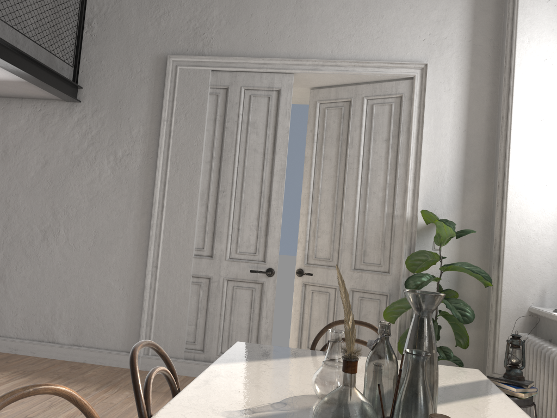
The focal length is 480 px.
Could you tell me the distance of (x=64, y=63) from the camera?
186 inches

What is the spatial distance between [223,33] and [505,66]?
8.14 ft

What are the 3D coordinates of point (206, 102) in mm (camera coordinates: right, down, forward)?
(-668, -1033, 4507)

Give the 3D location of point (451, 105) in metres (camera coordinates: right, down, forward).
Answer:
(1.50, -0.94, 4.20)

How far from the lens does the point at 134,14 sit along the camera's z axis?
467cm

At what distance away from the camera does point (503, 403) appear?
5.49 ft

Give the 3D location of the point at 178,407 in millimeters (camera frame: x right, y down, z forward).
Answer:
(-283, 550, 1367)

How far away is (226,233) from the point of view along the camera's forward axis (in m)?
4.42

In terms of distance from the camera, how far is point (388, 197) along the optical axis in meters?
4.31

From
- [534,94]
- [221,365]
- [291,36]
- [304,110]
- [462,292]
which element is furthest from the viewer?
[304,110]

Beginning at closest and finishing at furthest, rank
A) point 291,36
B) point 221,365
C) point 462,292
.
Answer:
point 221,365
point 462,292
point 291,36

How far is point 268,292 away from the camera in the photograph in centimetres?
432

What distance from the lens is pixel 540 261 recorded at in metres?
3.67

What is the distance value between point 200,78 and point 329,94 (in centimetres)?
124

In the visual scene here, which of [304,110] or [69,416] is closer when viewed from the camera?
[69,416]

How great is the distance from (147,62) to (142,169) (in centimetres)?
103

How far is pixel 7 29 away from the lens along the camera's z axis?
4.85m

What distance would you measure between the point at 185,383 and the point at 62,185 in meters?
2.21

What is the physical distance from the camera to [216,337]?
172 inches

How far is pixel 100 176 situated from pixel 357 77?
2.58m

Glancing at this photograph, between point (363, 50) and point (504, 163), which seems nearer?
point (504, 163)

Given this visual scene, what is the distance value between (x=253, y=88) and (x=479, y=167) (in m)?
2.13

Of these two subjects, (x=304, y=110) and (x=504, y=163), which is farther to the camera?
(x=304, y=110)
